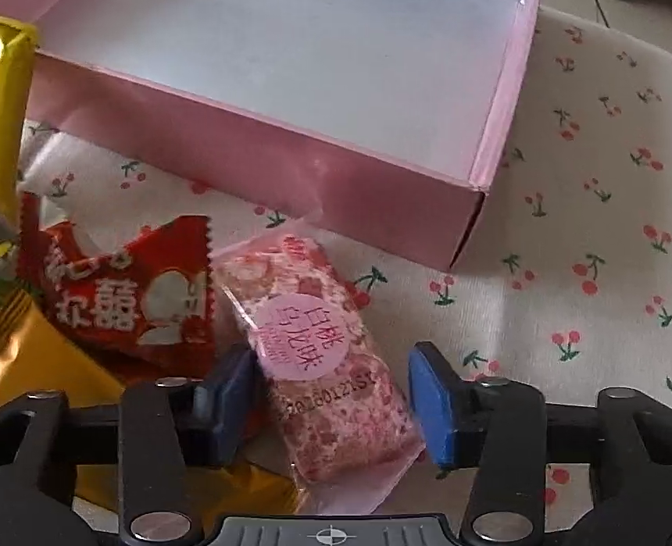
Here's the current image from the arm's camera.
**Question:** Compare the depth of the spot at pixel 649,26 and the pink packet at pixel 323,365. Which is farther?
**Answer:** The spot at pixel 649,26, I'd say.

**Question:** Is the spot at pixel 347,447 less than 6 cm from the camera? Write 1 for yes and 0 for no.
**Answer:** 0

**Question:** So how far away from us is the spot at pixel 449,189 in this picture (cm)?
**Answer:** Around 16.8 cm.

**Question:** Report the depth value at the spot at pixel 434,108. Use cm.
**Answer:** Around 24.6 cm.

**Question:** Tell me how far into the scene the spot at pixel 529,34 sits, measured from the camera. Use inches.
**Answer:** The camera is 8.2 in from the spot at pixel 529,34.

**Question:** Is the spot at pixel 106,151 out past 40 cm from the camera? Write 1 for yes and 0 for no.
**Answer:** 0

